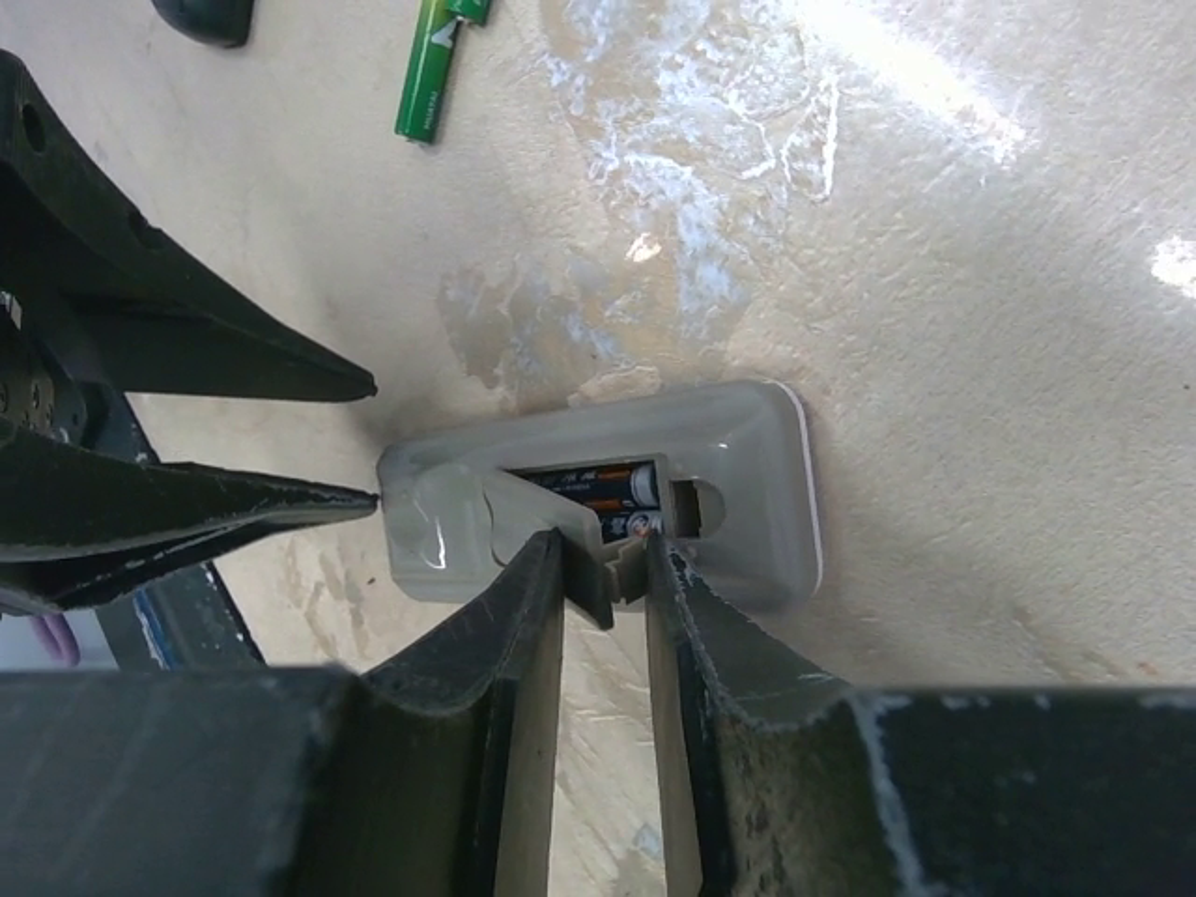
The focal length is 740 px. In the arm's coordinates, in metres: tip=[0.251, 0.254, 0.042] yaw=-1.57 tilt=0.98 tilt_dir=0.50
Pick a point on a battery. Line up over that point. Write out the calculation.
Battery: pixel (421, 101)
Going straight down, the gripper lands at: (687, 528)
Gap right in the picture ≈ -0.081 m
Gap up in the picture ≈ 0.116 m
Picture right, in the arm's axes = (cos(yaw), sin(yaw)) = (cos(-1.57), sin(-1.57)) = (0.001, -1.000)
Picture up, in the arm's axes = (-sin(yaw), cos(yaw)) = (1.000, 0.001)
Move = gap right × picture right + gap up × picture up = -0.081 × (0.001, -1.000) + 0.116 × (1.000, 0.001) = (0.116, 0.081) m
Goal = tip + move = (0.251, 0.254) + (0.116, 0.081) = (0.367, 0.335) m
Distance to move = √(0.116² + 0.081²) = 0.141 m
Lined up already (within 0.02 m)? 0.141 ≥ 0.02, so no
